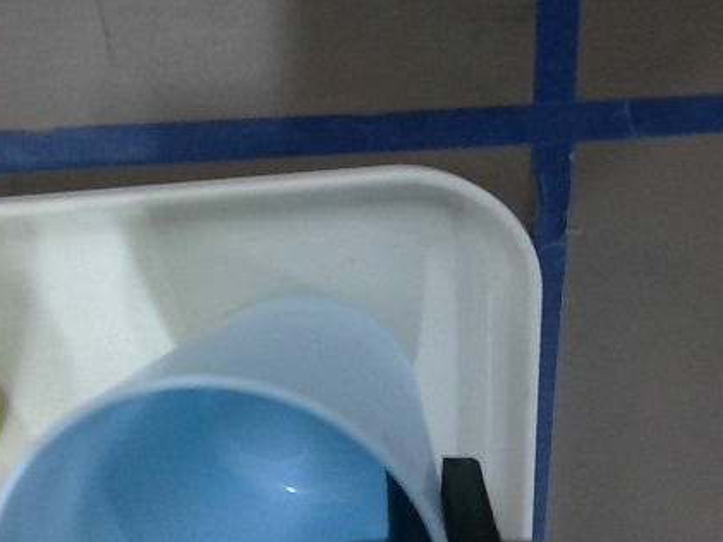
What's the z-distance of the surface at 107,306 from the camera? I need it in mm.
196mm.
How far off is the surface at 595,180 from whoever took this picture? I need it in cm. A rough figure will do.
19cm.
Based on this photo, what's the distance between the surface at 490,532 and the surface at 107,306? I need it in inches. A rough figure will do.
4in.
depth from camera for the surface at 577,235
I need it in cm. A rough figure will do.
20cm.
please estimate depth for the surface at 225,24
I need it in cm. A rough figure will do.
17cm.
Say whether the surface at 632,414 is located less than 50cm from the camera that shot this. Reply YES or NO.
YES.
